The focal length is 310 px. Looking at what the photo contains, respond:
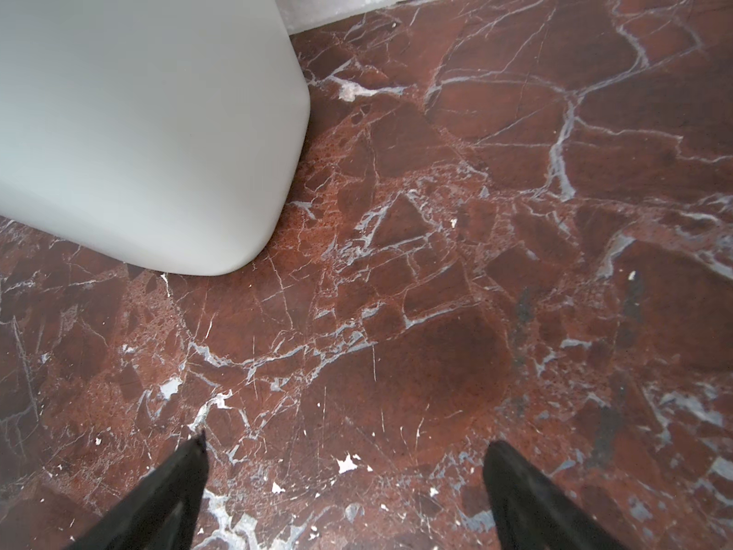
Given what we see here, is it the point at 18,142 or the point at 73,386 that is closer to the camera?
the point at 18,142

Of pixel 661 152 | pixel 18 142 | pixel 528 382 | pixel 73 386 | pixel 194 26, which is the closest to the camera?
pixel 18 142

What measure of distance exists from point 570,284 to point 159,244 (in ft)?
0.833

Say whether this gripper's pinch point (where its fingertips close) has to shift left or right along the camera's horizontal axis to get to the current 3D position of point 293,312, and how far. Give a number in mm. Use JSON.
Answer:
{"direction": "left", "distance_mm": 48}

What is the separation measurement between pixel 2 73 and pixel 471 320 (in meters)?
0.235

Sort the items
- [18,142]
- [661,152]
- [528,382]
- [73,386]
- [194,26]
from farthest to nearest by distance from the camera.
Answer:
[73,386], [661,152], [528,382], [194,26], [18,142]

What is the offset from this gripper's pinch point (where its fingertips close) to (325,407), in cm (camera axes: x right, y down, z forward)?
(-1.9, 3.2, 11.2)

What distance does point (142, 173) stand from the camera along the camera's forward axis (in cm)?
14.7

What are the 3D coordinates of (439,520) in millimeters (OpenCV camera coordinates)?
(39, 125, 172)

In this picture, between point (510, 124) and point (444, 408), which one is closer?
point (444, 408)

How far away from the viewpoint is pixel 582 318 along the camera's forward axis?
18.8cm

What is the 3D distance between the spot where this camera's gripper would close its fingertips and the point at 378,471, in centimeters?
11.1

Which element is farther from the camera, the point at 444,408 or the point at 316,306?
the point at 316,306

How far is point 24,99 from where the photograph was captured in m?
0.102

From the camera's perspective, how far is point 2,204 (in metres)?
0.132

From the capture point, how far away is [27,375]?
0.938 feet

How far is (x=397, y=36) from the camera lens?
304 millimetres

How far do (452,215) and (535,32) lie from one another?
164 mm

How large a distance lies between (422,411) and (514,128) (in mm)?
200

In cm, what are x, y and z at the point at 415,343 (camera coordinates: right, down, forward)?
(3.1, 4.2, 20.6)

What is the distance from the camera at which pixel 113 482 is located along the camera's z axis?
0.225m

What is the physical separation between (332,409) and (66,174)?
184 mm

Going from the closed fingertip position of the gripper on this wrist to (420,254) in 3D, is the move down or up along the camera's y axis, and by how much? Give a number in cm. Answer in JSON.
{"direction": "up", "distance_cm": 6.4}

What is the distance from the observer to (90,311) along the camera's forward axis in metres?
0.292

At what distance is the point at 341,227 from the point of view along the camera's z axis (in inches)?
9.83

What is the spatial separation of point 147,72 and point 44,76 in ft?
0.128

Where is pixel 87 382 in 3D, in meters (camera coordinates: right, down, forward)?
(-0.258, 0.093, 0.264)
